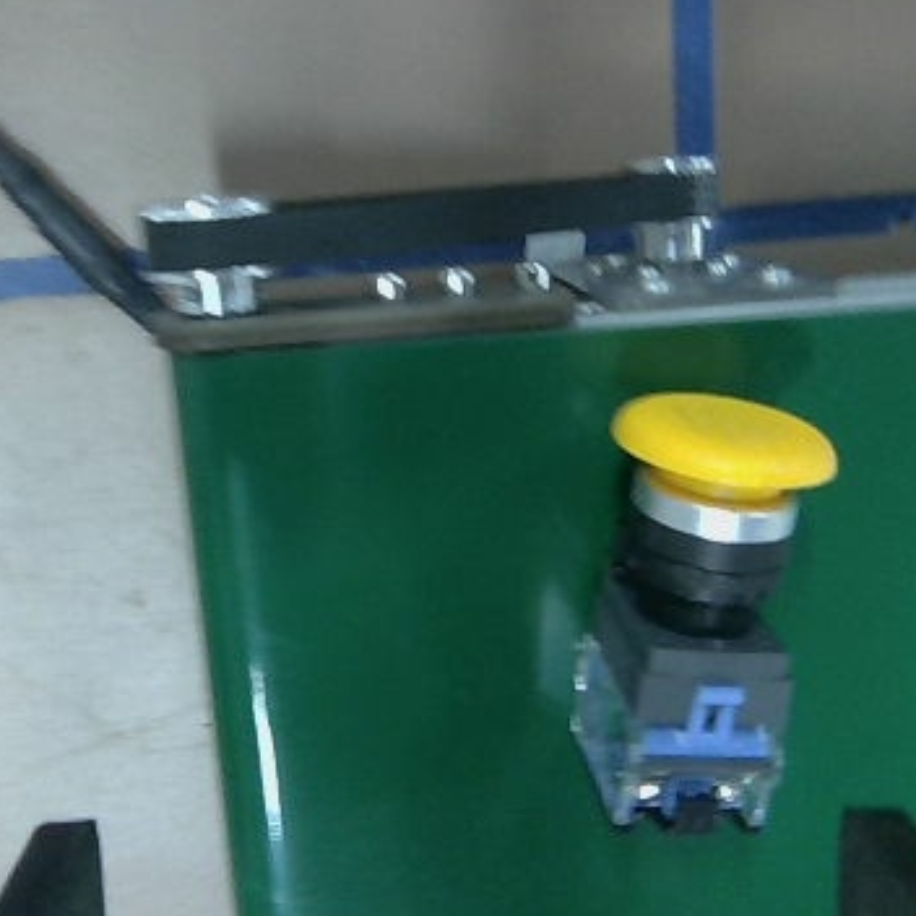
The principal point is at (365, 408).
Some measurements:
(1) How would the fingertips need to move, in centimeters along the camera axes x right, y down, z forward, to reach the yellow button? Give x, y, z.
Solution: 5.3, -5.0, 6.3
